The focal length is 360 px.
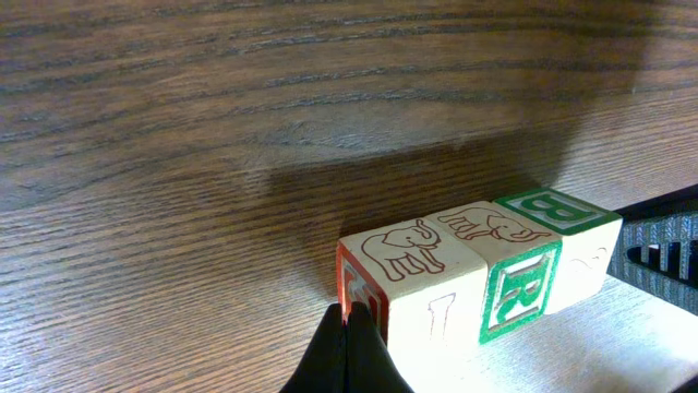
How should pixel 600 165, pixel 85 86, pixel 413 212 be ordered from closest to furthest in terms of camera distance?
1. pixel 85 86
2. pixel 413 212
3. pixel 600 165

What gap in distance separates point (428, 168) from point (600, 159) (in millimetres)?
89

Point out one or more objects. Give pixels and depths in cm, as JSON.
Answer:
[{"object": "elephant cube", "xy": [398, 272], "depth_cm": 8.9}]

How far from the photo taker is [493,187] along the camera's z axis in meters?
0.127

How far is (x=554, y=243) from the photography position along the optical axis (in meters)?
0.102

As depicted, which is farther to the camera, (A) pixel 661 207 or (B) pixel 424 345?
(A) pixel 661 207

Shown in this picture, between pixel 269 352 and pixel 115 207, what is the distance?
0.211ft

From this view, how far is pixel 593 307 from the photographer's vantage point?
19.7cm

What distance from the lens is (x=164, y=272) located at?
0.294 feet

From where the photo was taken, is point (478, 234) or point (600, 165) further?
point (600, 165)

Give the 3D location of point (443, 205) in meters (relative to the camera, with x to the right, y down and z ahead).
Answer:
(0.032, 0.003, 0.121)

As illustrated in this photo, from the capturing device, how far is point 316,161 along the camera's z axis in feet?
0.314

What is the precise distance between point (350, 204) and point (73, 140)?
67 millimetres

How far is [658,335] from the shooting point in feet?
0.843

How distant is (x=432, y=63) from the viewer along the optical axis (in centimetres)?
9.9

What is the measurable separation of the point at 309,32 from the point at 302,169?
0.034m

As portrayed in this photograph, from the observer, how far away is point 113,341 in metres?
0.091

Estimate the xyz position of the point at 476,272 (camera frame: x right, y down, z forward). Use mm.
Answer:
(32, 19, 91)
